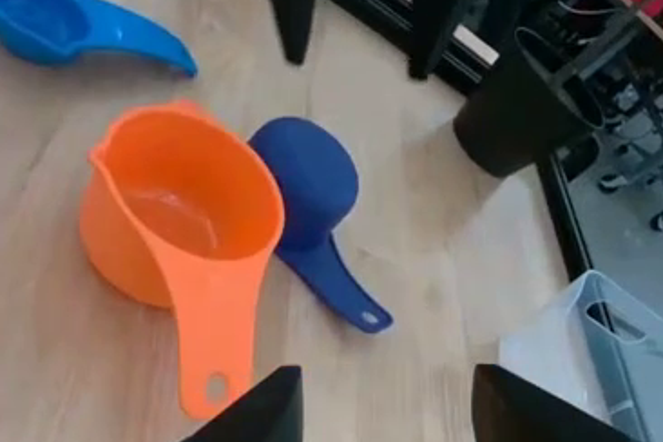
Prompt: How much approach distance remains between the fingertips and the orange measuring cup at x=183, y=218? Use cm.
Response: 19.0 centimeters.

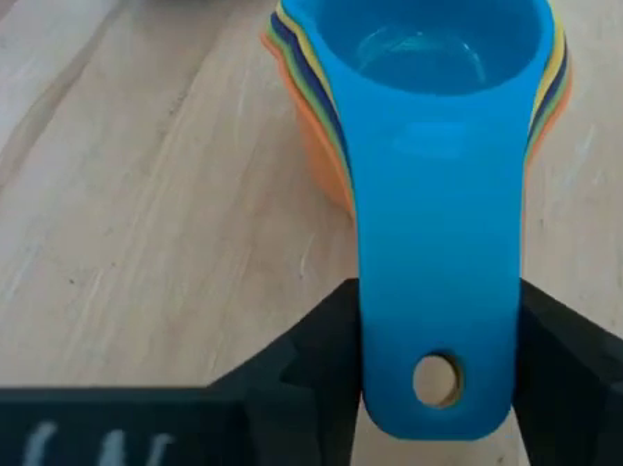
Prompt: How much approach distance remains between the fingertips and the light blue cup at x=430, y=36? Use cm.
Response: 3.9 centimeters.

